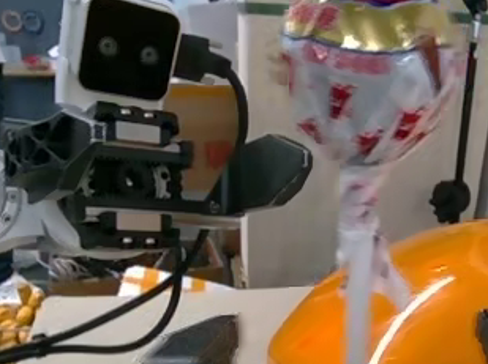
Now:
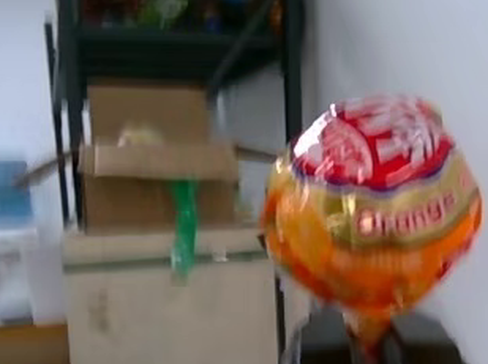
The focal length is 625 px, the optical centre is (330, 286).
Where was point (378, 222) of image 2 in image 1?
moved
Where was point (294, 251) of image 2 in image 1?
moved
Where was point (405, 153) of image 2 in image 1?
moved
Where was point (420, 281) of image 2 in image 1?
moved
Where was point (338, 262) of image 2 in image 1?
moved
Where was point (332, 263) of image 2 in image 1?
moved
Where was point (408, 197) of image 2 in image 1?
moved
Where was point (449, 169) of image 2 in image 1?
moved
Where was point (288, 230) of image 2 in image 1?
moved
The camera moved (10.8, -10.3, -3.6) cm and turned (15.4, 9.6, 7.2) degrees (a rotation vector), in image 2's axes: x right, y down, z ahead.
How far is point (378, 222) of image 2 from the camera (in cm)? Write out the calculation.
Match in image 1: it moved, so can't triangulate
Estimated depth ≈ 8.2 cm
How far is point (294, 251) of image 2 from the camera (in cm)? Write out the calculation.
Match in image 1: it moved, so can't triangulate
Estimated depth ≈ 8.9 cm
